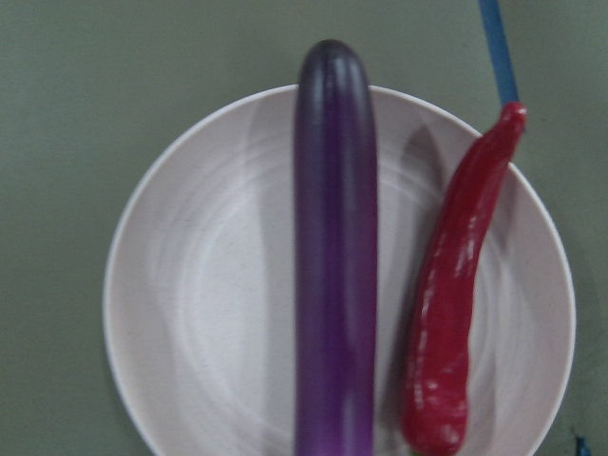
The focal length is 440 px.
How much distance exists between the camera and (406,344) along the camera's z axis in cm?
23.6

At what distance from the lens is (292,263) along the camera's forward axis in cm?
23.9

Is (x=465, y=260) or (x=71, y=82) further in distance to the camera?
(x=71, y=82)

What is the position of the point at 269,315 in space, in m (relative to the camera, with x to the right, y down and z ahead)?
(-0.019, 0.046, 0.239)

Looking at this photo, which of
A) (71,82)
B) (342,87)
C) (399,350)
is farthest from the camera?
(71,82)

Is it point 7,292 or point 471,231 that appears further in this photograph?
point 7,292

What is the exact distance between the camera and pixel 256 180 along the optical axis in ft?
0.785

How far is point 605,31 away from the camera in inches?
9.36

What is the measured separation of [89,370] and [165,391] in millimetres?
53

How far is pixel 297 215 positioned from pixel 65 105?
0.507 feet

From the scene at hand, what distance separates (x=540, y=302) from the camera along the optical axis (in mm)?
218

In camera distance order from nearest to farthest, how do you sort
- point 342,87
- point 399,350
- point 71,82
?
point 342,87, point 399,350, point 71,82

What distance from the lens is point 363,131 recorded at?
8.19 inches

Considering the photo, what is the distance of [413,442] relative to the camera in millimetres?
222

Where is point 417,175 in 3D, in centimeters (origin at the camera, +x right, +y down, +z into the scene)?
(6.0, -2.9, 23.5)

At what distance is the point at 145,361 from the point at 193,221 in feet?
0.251

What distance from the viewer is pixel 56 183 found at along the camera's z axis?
0.834 feet

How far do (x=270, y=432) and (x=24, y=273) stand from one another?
0.547 feet

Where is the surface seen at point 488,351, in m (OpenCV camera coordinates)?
(0.096, 0.063, 0.229)

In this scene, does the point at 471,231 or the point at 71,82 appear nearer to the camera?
the point at 471,231

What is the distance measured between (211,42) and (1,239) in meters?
0.167

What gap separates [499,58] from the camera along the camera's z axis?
0.790ft

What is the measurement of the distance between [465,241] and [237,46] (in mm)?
165
